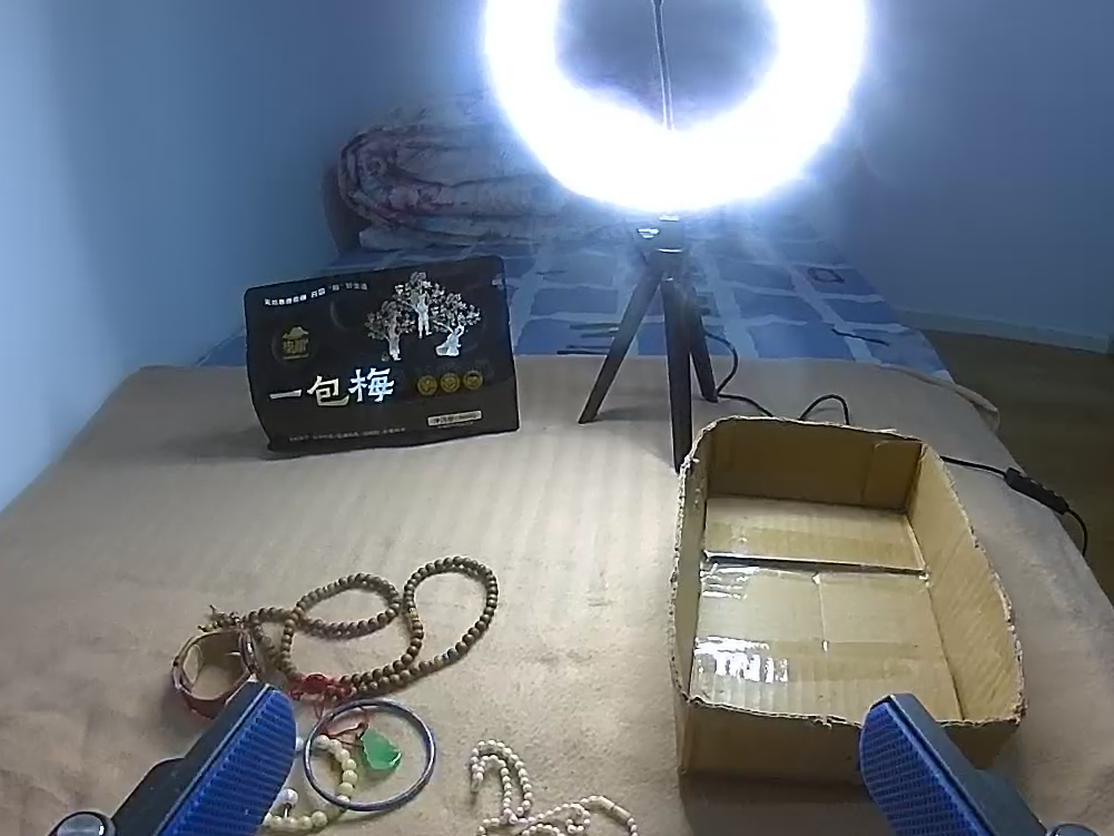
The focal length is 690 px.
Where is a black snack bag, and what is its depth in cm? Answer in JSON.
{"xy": [383, 356], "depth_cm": 57.4}
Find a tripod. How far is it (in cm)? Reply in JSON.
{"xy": [671, 269], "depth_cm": 53.1}
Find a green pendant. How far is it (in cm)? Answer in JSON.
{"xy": [383, 750], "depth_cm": 32.9}
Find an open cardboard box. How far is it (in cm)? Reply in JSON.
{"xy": [832, 606], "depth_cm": 40.3}
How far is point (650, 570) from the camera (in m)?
0.450
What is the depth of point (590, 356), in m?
0.747
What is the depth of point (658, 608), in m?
0.417
